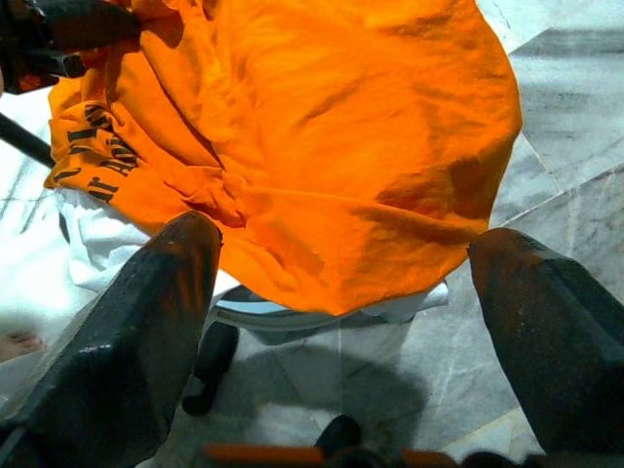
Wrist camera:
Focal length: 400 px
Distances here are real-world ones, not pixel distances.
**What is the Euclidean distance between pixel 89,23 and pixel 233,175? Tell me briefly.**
About 13.8 cm apart.

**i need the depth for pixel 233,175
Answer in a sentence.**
I'd say 26.6 cm.

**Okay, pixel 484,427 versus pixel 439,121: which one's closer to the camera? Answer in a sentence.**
That's pixel 439,121.

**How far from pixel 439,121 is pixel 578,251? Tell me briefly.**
72.5 cm

